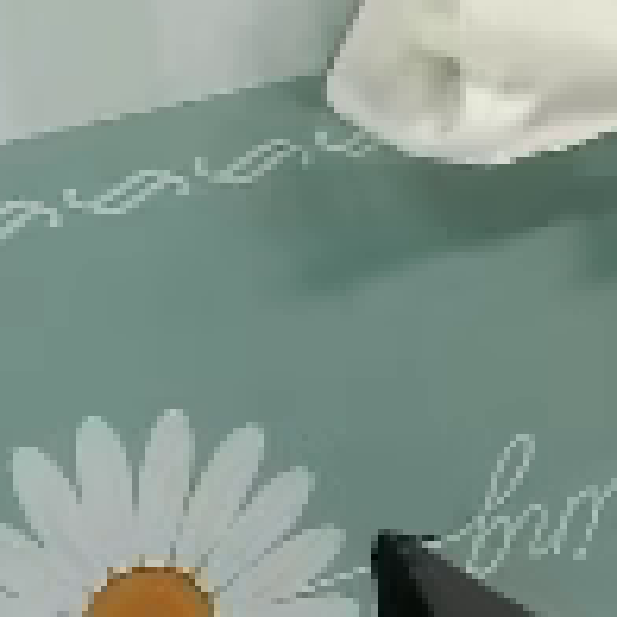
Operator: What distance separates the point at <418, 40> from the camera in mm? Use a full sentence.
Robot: The point at <418, 40> sits 396 mm from the camera.
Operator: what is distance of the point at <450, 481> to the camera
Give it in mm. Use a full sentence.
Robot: The depth of the point at <450, 481> is 413 mm.
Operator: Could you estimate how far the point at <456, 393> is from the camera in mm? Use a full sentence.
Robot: The point at <456, 393> is at a depth of 412 mm.
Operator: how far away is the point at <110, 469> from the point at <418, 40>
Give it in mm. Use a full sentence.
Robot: Measured point to point, the point at <418, 40> and the point at <110, 469> are 136 mm apart.
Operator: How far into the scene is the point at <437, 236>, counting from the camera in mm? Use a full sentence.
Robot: The point at <437, 236> sits 405 mm from the camera.
